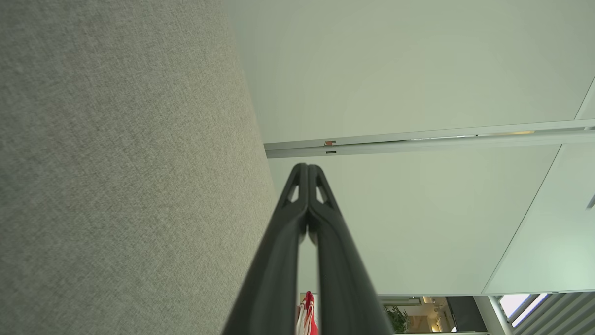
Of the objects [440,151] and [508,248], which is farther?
[508,248]

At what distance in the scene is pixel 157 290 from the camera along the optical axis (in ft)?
0.552

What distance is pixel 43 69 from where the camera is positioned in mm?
102

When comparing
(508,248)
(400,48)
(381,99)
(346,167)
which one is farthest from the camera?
(508,248)

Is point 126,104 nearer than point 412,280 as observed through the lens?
Yes

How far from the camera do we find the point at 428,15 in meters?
0.490

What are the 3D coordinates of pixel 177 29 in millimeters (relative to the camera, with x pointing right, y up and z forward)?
(-101, 116, 198)

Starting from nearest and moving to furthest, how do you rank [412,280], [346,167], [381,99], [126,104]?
[126,104] < [381,99] < [346,167] < [412,280]

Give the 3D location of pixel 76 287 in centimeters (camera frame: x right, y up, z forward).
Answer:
(-11.0, -6.0, 11.7)

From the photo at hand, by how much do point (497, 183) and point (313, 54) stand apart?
0.747m

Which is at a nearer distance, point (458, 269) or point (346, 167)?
point (346, 167)

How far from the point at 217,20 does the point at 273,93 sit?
15.42 inches

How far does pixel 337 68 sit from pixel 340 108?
0.118 meters

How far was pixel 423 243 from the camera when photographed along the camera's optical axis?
1008 mm

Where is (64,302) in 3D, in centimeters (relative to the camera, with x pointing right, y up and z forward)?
(-11.1, -6.5, 11.1)

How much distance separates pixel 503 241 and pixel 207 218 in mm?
1218

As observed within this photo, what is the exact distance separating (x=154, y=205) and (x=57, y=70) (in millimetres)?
94

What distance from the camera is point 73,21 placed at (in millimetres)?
115

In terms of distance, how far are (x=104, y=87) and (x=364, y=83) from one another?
23.13 inches

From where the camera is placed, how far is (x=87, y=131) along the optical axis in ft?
0.402

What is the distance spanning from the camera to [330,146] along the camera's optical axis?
2.540 feet

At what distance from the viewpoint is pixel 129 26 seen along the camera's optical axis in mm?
149

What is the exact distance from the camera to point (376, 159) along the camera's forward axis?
787mm
